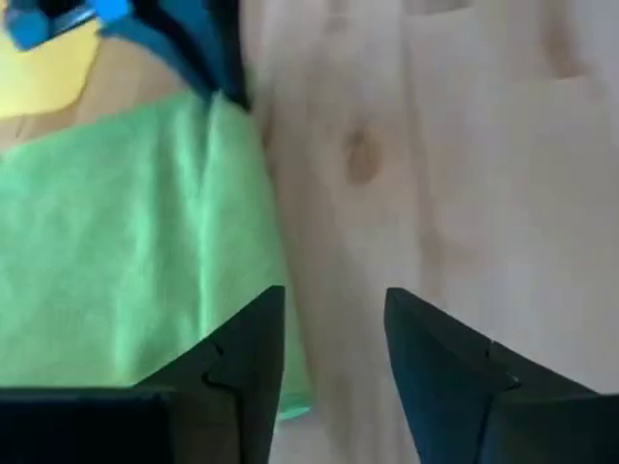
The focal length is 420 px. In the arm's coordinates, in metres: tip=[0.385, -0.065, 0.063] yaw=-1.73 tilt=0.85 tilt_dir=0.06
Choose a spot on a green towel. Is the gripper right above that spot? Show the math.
Green towel: pixel (108, 240)
Spot straight below the gripper: (373, 361)
Error right in the image ≈ -0.143 m
Error up in the image ≈ 0.072 m
Image right, in the arm's axes = (cos(yaw), sin(yaw)) = (cos(-1.73), sin(-1.73)) = (-0.159, -0.987)
Image up, in the arm's axes = (-sin(yaw), cos(yaw)) = (0.987, -0.159)
Move = error right × image right + error up × image up = -0.143 × (-0.159, -0.987) + 0.072 × (0.987, -0.159) = (0.094, 0.130) m
Goal = tip + move = (0.385, -0.065) + (0.094, 0.130) = (0.479, 0.065) m
Distance to move = √(0.094² + 0.130²) = 0.160 m
Lined up (within 0.02 m)? 0.160 ≥ 0.02, so no
